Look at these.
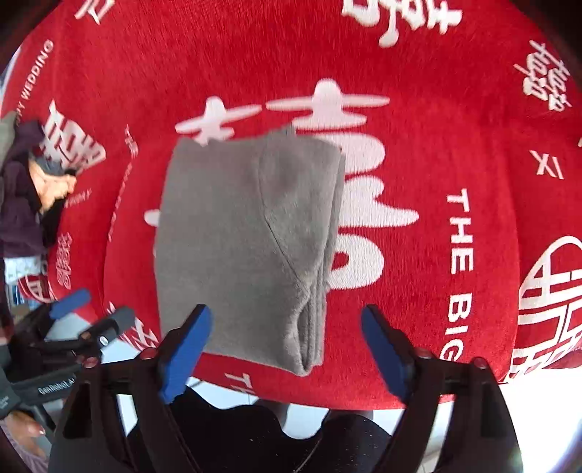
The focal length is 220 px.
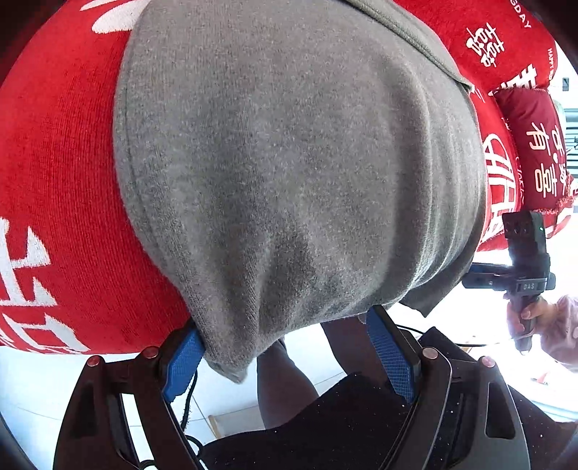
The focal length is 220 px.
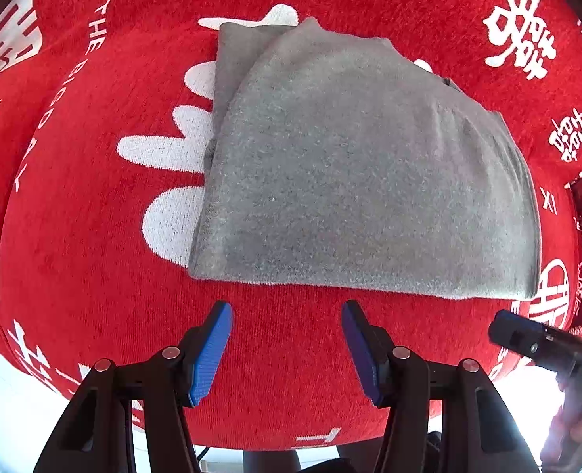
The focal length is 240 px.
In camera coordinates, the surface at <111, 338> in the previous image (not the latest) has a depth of 10.3 centimeters.
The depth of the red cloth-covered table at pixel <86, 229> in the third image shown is 14.3 centimeters.
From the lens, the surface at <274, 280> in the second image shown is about 9.9 centimeters away.
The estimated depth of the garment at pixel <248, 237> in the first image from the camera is 21.0 centimeters.
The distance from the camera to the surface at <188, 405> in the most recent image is 5.9 centimeters.
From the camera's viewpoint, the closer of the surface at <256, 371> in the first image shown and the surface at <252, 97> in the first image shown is the surface at <256, 371> in the first image shown.
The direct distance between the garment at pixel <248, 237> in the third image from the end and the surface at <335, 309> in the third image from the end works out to 12.1 centimeters.
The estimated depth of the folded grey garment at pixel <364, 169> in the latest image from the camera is 16.3 centimeters.
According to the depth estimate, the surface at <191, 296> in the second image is 8.4 centimeters from the camera.
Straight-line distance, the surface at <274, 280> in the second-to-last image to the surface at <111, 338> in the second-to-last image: 12.3 centimeters.
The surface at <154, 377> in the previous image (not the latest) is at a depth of 5.8 centimeters.
